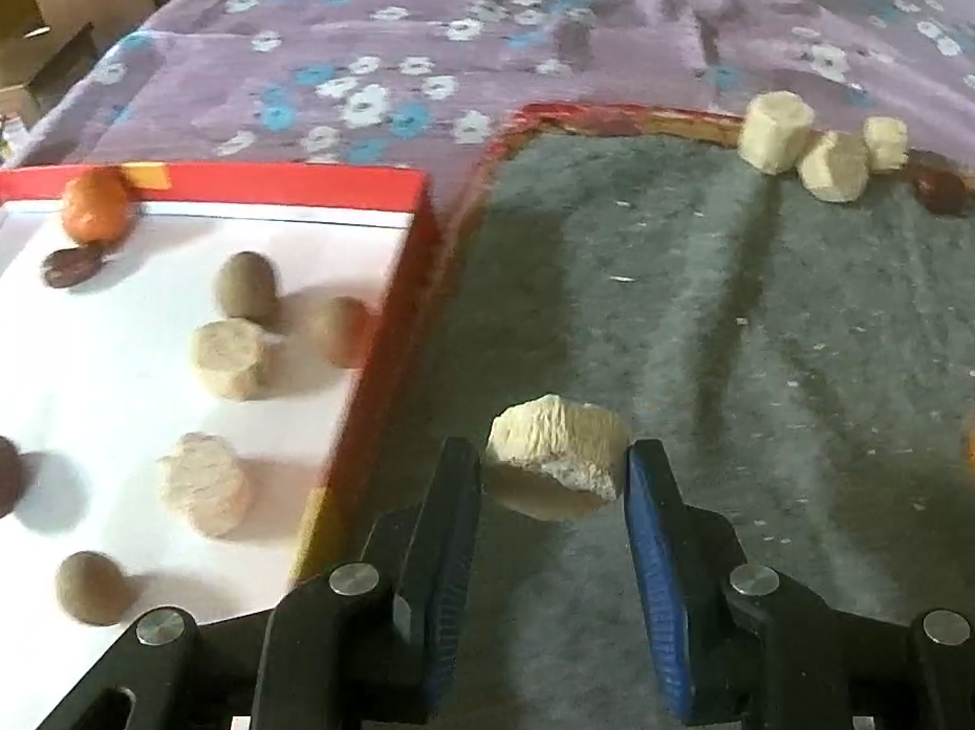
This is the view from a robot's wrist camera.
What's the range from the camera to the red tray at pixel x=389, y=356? 19.2 cm.
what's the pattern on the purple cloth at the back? It has a print of white and blue flowers.
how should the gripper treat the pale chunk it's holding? Keep the grip light and steady, since the chunk looks like it could crumble.
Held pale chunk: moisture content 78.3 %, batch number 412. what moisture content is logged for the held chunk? 78.3 %
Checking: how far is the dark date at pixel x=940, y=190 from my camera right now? 25.0 cm.
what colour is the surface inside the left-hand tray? White
